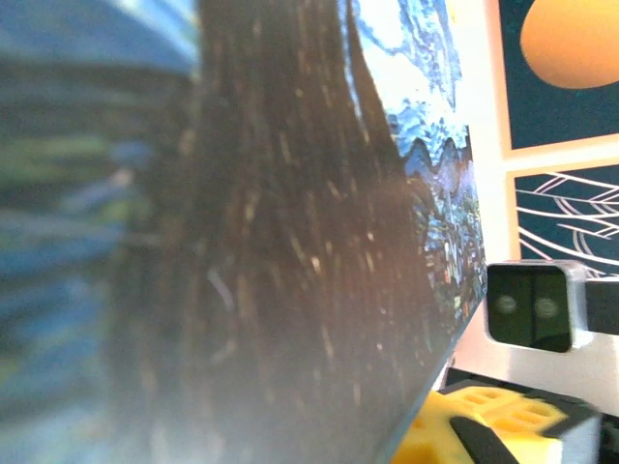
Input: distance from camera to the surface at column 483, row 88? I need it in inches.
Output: I'd estimate 22.9 in.
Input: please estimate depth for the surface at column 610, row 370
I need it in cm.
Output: I'd estimate 16.9 cm.
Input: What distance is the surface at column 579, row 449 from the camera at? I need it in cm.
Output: I'd say 12.8 cm.
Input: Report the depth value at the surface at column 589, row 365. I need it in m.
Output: About 0.171 m from the camera.
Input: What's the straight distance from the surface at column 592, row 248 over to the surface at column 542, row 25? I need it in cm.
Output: It comes to 32.9 cm.
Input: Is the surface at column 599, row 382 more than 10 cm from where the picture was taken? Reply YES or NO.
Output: YES
